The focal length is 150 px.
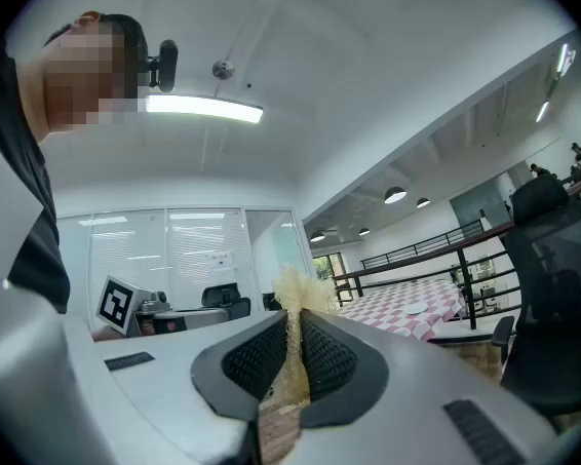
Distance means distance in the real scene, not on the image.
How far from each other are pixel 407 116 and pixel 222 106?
200.3 cm

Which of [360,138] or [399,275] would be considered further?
[399,275]

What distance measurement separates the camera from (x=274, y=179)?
2899 millimetres

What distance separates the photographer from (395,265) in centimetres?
157.4

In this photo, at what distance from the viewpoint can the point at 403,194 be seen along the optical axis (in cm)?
286.2

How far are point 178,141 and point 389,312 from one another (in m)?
3.545

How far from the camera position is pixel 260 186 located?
2.680 meters

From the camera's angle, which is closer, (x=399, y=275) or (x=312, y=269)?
(x=312, y=269)

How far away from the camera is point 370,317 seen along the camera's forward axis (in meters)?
0.897

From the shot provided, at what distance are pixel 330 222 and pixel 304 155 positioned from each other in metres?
3.978

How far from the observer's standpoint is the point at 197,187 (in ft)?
6.930

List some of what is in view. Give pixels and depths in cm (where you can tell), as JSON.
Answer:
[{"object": "plate", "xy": [418, 308], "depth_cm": 71.4}, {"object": "sponge", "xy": [296, 294]}]

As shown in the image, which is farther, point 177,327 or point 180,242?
point 180,242

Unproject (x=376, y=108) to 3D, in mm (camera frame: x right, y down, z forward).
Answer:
(1110, -1634, 1523)

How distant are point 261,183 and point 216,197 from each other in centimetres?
87.2

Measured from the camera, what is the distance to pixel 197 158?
7.420 feet

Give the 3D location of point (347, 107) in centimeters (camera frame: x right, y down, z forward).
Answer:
(85.9, -192.3, 188.3)

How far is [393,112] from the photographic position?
52.73 inches
